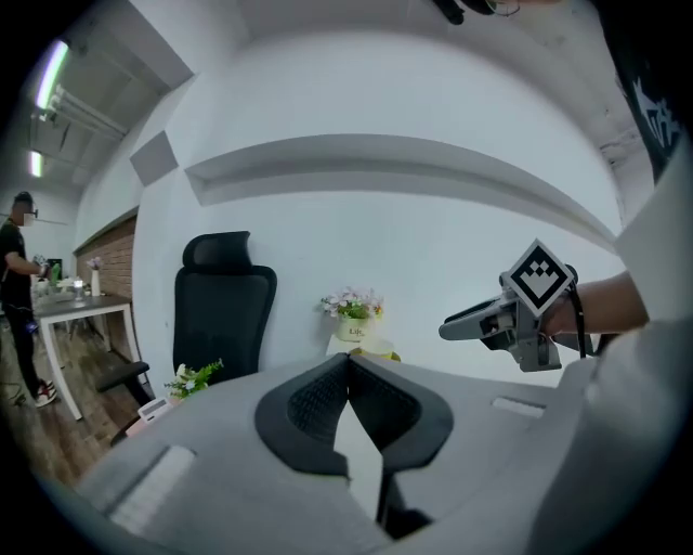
Of pixel (340, 398) and pixel (426, 415), the one farther from the camera is pixel (340, 398).
Looking through the camera, pixel (445, 271) is about 635 mm away.
The z-distance from the camera to pixel (360, 232) is 645 mm.
Measured in 3D, the distance from pixel (445, 271) to pixel (360, 232) is 401 mm.
The z-distance from the camera to pixel (356, 127) is 480 mm.
